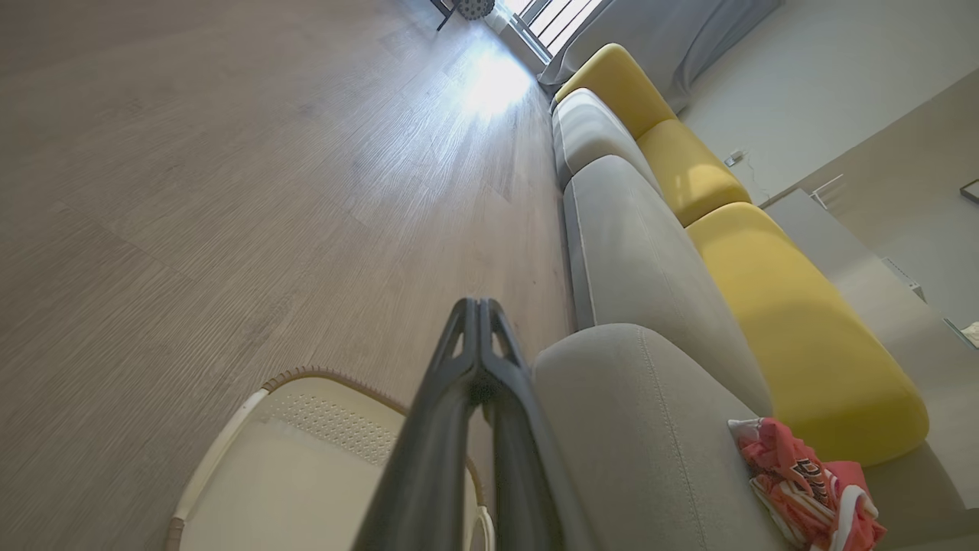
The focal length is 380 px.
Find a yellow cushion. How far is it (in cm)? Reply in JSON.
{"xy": [847, 404], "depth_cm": 97.5}
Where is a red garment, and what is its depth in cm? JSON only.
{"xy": [814, 494], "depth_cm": 43.8}
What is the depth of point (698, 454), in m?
0.48
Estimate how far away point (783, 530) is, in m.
0.46
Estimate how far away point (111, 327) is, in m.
0.41
